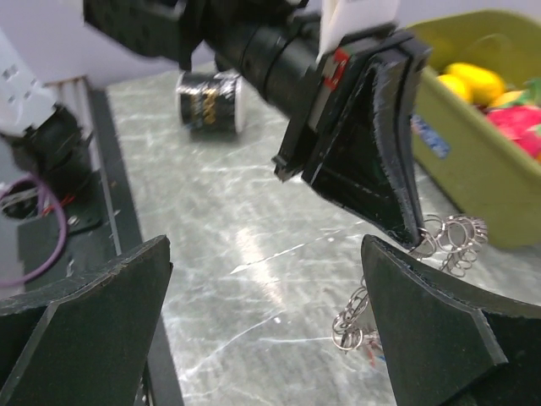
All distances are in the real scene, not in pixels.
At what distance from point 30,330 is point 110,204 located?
507mm

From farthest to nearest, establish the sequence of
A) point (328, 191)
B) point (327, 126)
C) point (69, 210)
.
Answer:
point (69, 210) > point (328, 191) > point (327, 126)

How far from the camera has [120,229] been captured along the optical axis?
497 mm

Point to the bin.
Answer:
[474,189]

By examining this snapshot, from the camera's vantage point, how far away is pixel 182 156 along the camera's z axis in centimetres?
58.6

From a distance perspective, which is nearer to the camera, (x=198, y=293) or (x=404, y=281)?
(x=404, y=281)

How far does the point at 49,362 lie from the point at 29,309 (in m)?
0.01

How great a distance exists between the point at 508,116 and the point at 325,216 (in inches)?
10.94

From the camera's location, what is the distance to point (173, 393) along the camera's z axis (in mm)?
375

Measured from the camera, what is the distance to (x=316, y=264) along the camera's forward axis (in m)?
0.47

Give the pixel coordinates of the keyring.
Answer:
(452, 233)

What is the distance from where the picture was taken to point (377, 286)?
0.418ft

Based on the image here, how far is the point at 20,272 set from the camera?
0.45m

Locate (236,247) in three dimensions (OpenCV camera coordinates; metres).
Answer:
(-0.059, 0.067, 0.484)

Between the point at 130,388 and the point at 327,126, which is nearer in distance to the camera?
the point at 130,388

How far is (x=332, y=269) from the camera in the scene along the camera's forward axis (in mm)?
467

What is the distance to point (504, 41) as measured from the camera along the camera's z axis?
0.60 meters

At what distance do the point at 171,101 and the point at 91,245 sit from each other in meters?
0.33

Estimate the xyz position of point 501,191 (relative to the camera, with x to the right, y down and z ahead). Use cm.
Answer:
(29.1, -1.3, 42.6)
